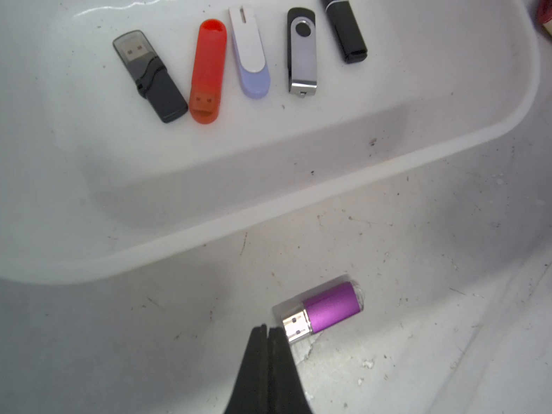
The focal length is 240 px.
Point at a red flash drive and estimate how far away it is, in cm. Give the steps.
Pixel: (212, 38)
Edges: (202, 123), (214, 19)
Apparent span = √((214 − 202)² + (123 − 19)²) = 105 px
Real span ≈ 6.6 cm
Distance = focal length × real span / apparent span = 240 × 6.6 / 105 = 15.1 cm
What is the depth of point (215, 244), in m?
0.138
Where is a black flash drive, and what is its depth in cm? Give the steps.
Pixel: (156, 86)
Edges: (125, 34), (175, 119)
Apparent span = √((175 − 125)² + (119 − 34)²) = 99 px
Real span ≈ 5.8 cm
Distance = focal length × real span / apparent span = 240 × 5.8 / 99 = 14.1 cm
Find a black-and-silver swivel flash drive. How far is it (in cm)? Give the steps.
Pixel: (301, 29)
Edges: (287, 52), (316, 51)
Apparent span = √((316 − 287)² + (52 − 51)²) = 29 px
Real span ≈ 1.9 cm
Distance = focal length × real span / apparent span = 240 × 1.9 / 29 = 15.7 cm
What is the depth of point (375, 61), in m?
0.173
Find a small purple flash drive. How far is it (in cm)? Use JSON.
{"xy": [336, 304], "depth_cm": 13.6}
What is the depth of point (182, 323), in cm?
12.9
